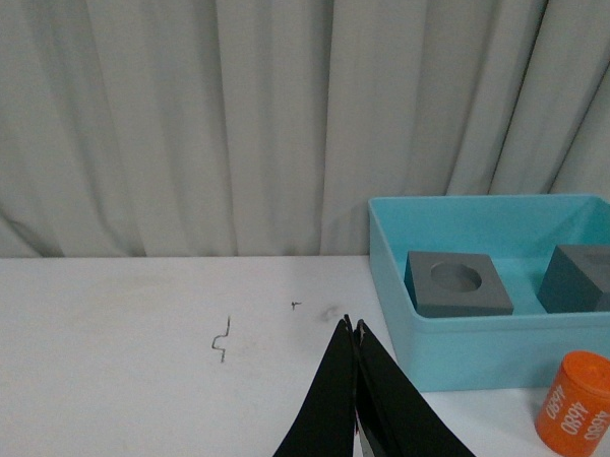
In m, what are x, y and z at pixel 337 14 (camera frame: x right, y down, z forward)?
(0.033, -0.218, 0.416)

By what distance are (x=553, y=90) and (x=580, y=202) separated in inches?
6.72

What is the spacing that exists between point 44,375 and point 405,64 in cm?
50.9

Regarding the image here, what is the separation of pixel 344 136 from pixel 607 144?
1.101ft

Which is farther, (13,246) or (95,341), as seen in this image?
(13,246)

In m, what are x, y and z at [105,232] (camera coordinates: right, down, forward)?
(-0.283, 0.005, 0.573)

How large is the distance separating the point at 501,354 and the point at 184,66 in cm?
43.7

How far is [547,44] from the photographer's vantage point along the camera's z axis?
43.9cm

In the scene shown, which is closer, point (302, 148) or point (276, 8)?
point (276, 8)

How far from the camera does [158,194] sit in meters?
0.53

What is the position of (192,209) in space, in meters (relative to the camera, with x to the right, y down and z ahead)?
(-0.153, -0.026, 0.553)

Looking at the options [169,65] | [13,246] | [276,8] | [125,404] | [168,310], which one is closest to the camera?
[125,404]

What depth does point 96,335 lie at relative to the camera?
1.525 feet

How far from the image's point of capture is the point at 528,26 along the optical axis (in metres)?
0.44

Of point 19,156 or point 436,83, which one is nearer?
point 436,83

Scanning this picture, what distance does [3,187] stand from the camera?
0.54 meters

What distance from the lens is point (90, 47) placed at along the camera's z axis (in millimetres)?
446

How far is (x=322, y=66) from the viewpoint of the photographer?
459 mm

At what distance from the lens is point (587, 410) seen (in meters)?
0.30

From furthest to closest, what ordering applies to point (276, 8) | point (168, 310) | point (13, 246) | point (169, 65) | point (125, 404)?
point (13, 246), point (168, 310), point (169, 65), point (276, 8), point (125, 404)

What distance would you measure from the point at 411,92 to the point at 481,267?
21.2 cm

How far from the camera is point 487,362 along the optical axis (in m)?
0.36

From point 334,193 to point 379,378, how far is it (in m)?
0.46
